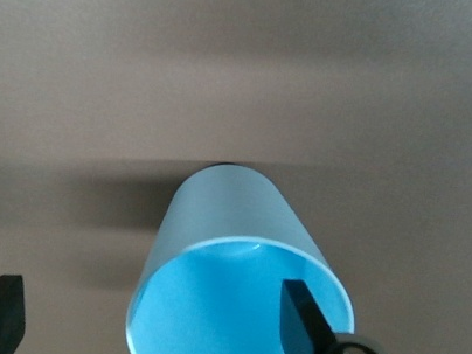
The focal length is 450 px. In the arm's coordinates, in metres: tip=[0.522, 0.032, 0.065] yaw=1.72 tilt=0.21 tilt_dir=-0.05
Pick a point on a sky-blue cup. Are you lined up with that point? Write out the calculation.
Sky-blue cup: at (202, 321)
Where the gripper would land: (166, 213)
Offset right in the picture ≈ 0.017 m
Offset up in the picture ≈ -0.032 m
Picture right, in the arm's axes = (cos(yaw), sin(yaw)) = (cos(1.72), sin(1.72)) = (-0.149, 0.989)
Picture up, in the arm's axes = (-sin(yaw), cos(yaw)) = (-0.989, -0.149)
Move = offset right × picture right + offset up × picture up = 0.017 × (-0.149, 0.989) + (-0.032) × (-0.989, -0.149) = (0.029, 0.022) m
New position = tip + move = (0.522, 0.032) + (0.029, 0.022) = (0.551, 0.054) m
Length of the move = √(0.029² + 0.022²) = 0.036 m
Lined up (within 0.02 m)? 0.036 ≥ 0.02, so no
